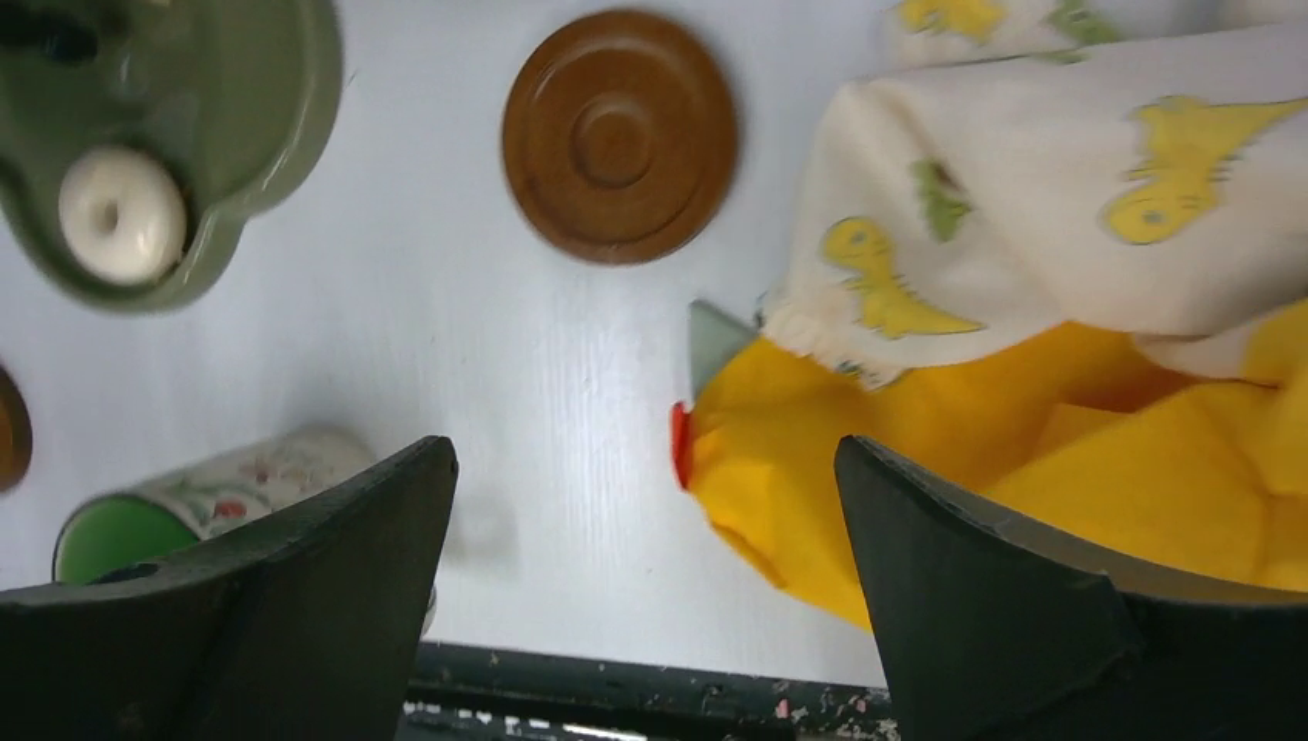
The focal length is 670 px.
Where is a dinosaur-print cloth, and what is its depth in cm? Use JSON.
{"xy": [1037, 193], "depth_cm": 19.3}
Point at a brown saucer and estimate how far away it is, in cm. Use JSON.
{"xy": [619, 111], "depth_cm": 29.5}
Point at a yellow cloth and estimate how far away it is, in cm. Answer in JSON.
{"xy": [1146, 456], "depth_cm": 19.9}
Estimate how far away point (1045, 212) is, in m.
0.196
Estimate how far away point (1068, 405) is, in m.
0.244
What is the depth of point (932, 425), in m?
0.276
